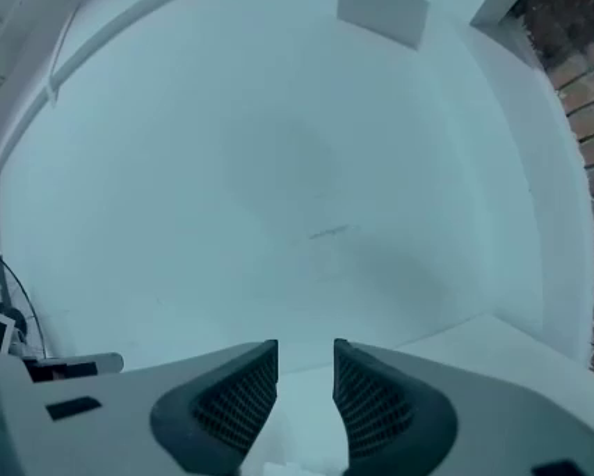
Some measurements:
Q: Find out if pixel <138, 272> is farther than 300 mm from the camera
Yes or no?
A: yes
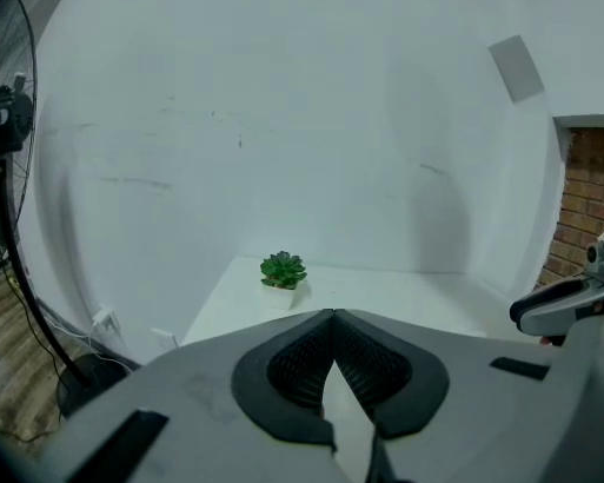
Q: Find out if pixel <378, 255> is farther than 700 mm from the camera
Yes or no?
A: no
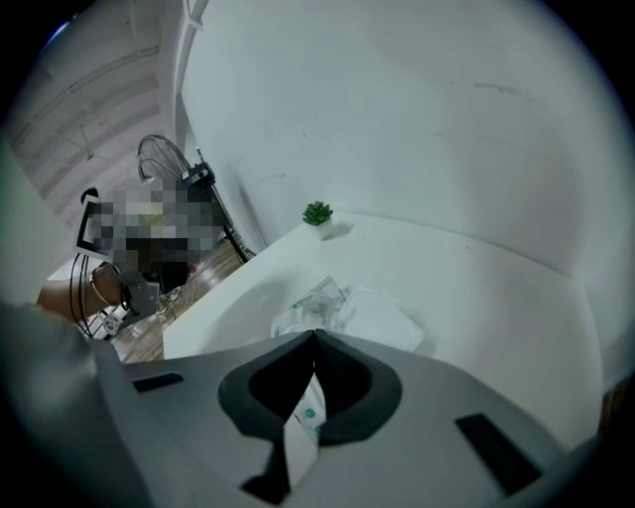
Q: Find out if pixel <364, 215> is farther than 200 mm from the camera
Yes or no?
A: yes
